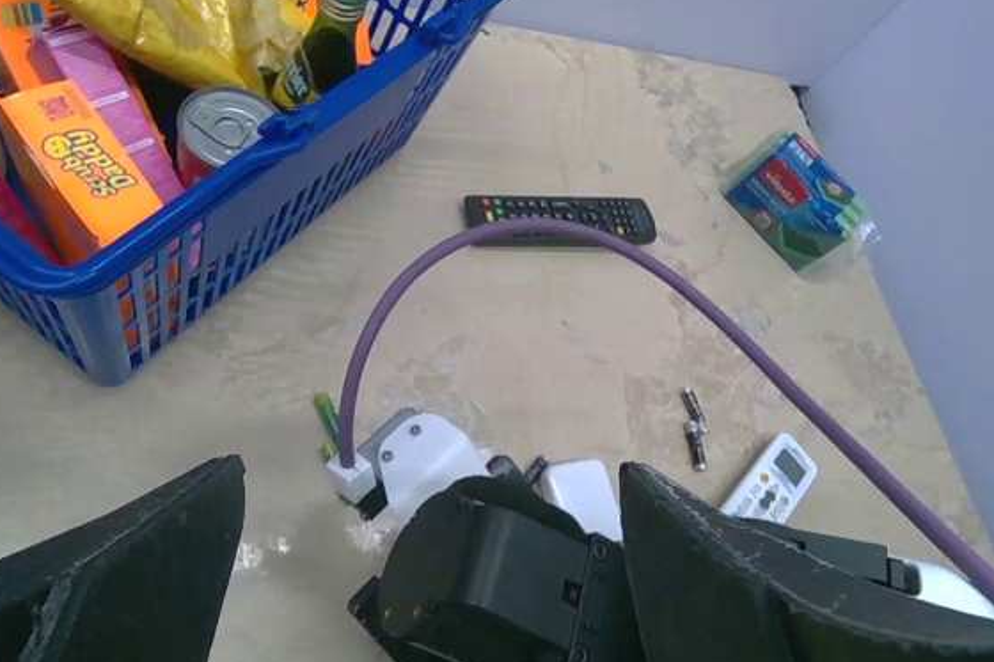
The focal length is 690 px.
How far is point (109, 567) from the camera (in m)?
0.09
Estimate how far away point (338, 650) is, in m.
0.43
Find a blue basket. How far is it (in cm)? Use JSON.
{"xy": [110, 309], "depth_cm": 32.7}
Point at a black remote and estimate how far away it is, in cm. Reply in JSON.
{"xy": [623, 217], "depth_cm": 64.2}
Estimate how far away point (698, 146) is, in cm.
76.7
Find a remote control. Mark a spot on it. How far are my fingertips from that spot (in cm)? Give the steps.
Where the fingertips would meet: pixel (429, 478), depth ≈ 14.8 cm
Remote control: pixel (773, 487), depth ≈ 58.1 cm
Forward = object depth − fingertip depth = 58.1 − 14.8 = 43.3 cm
Right of the fingertips ≈ 26.6 cm
Down from the fingertips ≈ 8.0 cm
Distance = √(forward² + right² + down²) = √(43.3² + 26.6² + 8.0²) = 51.4 cm
